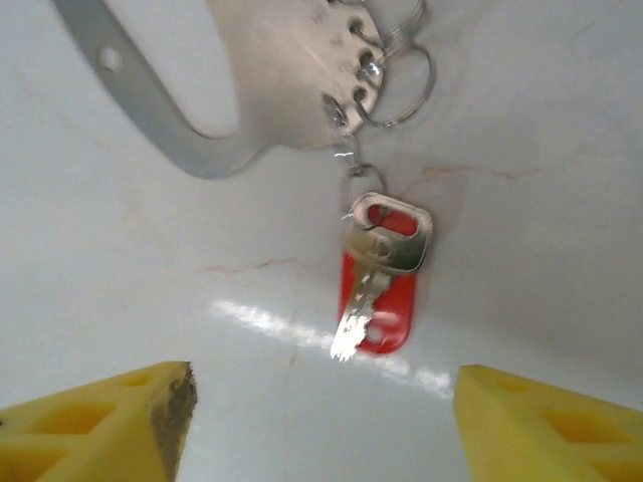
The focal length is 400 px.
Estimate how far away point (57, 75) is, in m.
0.149
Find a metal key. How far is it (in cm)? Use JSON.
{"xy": [385, 253], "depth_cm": 11.6}
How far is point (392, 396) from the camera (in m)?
0.127
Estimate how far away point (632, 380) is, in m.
0.102
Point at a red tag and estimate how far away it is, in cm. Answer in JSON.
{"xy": [389, 326], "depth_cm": 12.0}
